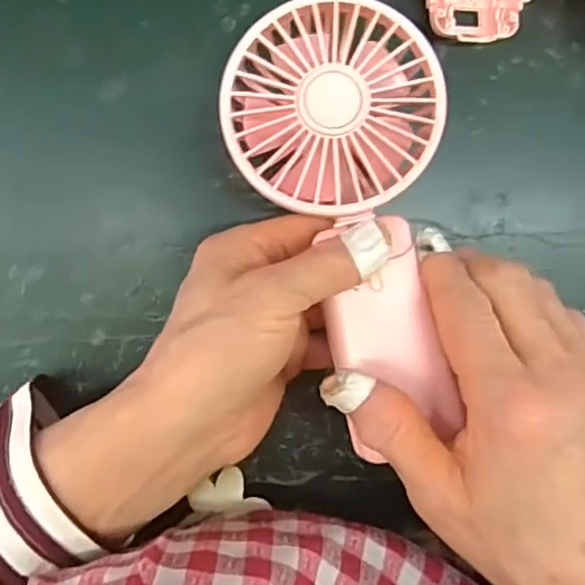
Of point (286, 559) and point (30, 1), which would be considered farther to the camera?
point (30, 1)

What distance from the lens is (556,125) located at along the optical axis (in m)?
0.31

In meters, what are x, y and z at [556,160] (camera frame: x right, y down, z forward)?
(0.130, -0.066, 0.309)

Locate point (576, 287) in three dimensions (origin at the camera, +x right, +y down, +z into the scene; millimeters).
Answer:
(140, -4, 318)

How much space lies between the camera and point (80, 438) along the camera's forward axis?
21.9 cm

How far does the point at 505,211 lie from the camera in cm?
30.7

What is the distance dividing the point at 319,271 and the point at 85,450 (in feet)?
0.34

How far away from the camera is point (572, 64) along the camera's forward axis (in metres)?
0.30

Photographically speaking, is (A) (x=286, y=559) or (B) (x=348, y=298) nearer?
(A) (x=286, y=559)

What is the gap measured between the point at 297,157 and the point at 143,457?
0.12 meters

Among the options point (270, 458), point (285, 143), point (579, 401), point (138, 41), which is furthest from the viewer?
point (270, 458)

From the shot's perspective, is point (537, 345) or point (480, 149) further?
point (480, 149)

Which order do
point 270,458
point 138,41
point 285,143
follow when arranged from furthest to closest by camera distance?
point 270,458 → point 138,41 → point 285,143

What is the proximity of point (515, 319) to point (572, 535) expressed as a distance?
69mm

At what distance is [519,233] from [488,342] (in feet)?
0.37

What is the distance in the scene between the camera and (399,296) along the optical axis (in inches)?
9.82

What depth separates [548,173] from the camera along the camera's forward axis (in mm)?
309

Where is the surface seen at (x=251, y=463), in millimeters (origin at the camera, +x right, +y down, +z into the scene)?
(-20, 79, 299)

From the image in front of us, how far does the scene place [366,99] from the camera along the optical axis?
240 mm

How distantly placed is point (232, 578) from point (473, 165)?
21.0cm

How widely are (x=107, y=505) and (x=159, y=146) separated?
15.1 cm

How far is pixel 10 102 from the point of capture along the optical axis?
264 millimetres

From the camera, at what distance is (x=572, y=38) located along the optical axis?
30.6cm
